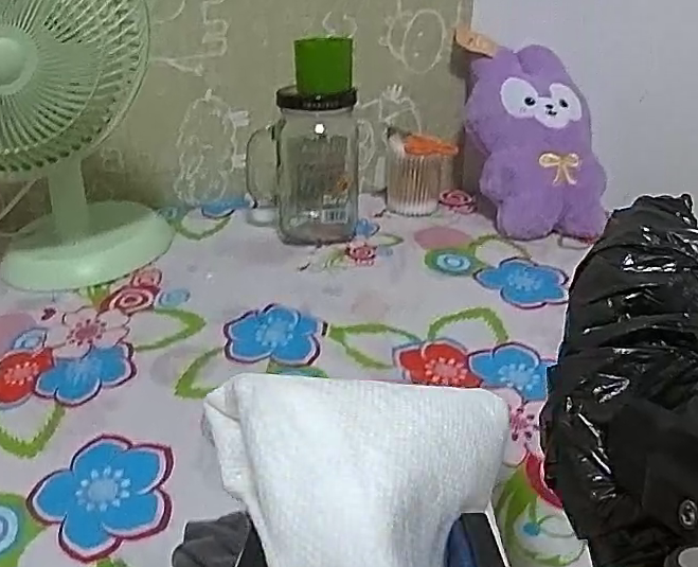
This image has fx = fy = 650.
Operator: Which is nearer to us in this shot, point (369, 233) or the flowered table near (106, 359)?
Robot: the flowered table near (106, 359)
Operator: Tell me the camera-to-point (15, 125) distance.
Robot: approximately 43.7cm
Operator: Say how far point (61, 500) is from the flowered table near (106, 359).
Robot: approximately 14.1cm
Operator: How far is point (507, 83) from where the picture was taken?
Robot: approximately 64.9cm
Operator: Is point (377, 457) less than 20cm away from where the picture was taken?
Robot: yes
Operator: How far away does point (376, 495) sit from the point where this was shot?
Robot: approximately 9.7cm
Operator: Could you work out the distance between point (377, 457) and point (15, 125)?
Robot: approximately 44.7cm
